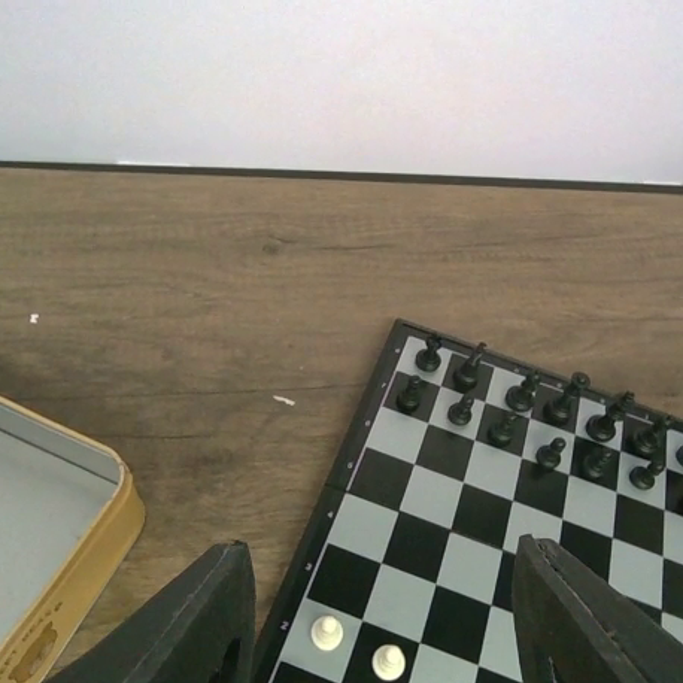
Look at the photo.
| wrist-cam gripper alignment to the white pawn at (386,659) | 0.2 cm right / 18.2 cm down. |
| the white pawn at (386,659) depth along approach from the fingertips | 12.7 cm. |
